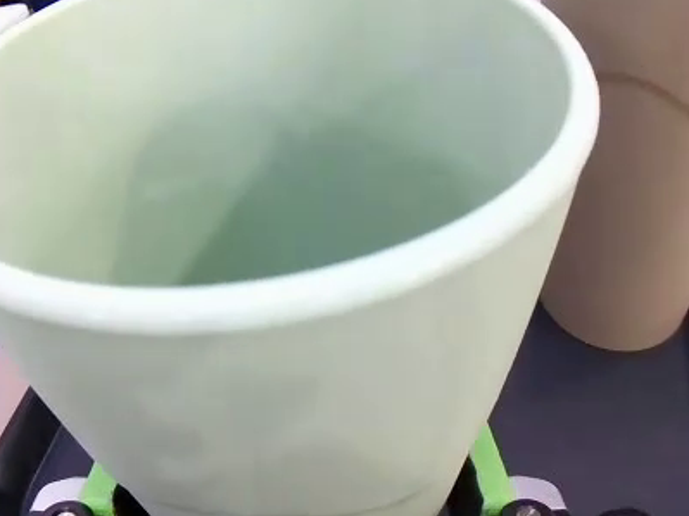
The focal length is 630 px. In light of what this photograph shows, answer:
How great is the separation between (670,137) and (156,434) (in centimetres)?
14.5

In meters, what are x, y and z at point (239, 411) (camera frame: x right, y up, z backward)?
(-0.010, -0.015, -0.060)

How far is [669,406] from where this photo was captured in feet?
0.666

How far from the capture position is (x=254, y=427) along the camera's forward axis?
0.205 ft

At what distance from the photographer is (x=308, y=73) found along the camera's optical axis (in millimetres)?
110

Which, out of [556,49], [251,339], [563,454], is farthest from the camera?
[563,454]

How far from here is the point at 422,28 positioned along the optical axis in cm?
9.7

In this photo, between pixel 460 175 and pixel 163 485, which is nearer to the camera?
pixel 163 485

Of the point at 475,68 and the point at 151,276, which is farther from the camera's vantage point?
the point at 151,276

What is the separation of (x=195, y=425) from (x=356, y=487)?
0.085 ft

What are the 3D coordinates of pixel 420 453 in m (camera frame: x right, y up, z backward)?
(0.010, -0.025, -0.077)

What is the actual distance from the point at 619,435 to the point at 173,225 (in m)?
0.166

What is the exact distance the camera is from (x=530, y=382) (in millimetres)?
218

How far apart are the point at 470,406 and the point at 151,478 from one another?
43 mm

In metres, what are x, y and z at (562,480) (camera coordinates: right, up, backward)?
(0.073, -0.073, -0.189)

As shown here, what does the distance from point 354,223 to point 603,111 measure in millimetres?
82

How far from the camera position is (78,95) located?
94 millimetres

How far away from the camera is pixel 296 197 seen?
0.127 m

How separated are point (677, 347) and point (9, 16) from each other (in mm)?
995

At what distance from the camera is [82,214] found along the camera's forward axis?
10.2 cm

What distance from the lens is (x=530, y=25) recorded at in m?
0.079

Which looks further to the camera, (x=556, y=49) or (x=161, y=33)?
(x=161, y=33)

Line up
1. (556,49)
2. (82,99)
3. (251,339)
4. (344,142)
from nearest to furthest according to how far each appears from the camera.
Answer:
(251,339) → (556,49) → (82,99) → (344,142)
